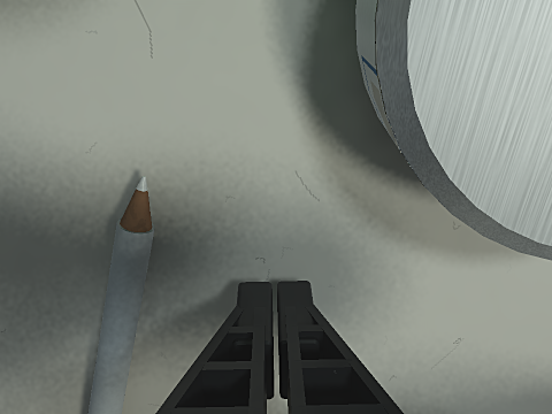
Checking: how far is the can at (513, 115) from my camera right now? (in centimeters) Just the number. 9.3
How far is the can at (513, 115) away from the pen at (122, 304)? (in centimeters) Just the number. 9.3
Any idea how far the spot at pixel (41, 289) is from the spot at pixel (183, 99)? (in centimeters) Just the number. 6.1
What distance is the pen at (122, 304) from the camera at? (in centimeters) Just the number. 13.7
Give the depth of the spot at pixel (183, 99) relative to the camera. (in centimeters) Just the number. 12.7
Please tell me the depth of the spot at pixel (495, 384) as seen from the camera. (in centimeters) Just the number. 15.5
